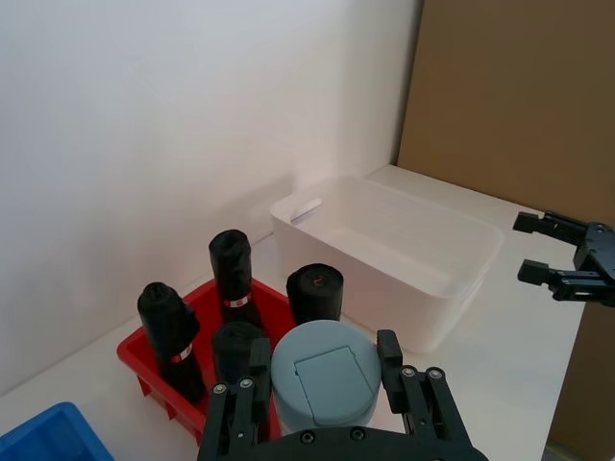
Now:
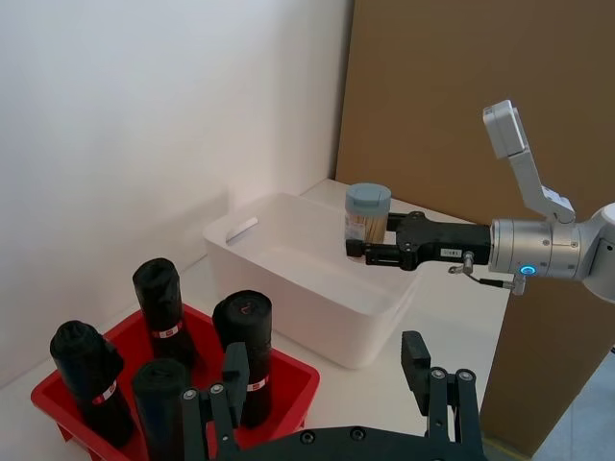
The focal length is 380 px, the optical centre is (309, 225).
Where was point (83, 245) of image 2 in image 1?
[161, 217]
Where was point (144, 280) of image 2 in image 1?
[220, 249]
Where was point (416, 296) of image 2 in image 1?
[484, 285]
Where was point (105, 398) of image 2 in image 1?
[182, 357]
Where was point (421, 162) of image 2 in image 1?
[492, 147]
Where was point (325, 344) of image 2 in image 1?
[389, 325]
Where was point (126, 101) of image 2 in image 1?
[204, 79]
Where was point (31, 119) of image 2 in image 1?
[122, 95]
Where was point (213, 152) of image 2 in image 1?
[281, 132]
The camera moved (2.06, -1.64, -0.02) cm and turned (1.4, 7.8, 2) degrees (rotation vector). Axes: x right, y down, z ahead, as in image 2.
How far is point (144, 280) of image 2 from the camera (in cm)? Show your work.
Same point in image 1: (220, 249)
Lens distortion: small
Without the rotation = (220, 249) rotated by (-1.4, -7.8, -2) degrees = (164, 264)
Disparity in x = 164 - 144 = 20 px
Pixels from centre = 164 - 309 = -145 px
Depth = (focal length * move right - pixels from centre * move ahead) / disparity = (380 * 2.06 - (-145) * (-0.02)) / 20 = (782.8 - 2.9) / 20 = 779.9 / 20 = 39.0 cm
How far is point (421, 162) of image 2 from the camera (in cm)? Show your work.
Same point in image 1: (492, 147)
Lens distortion: small
Without the rotation = (492, 147) rotated by (-1.4, -7.8, -2) degrees = (429, 155)
Disparity in x = 429 - 421 = 8 px, too small to triangulate
Estimated depth ≈ 86.4 cm
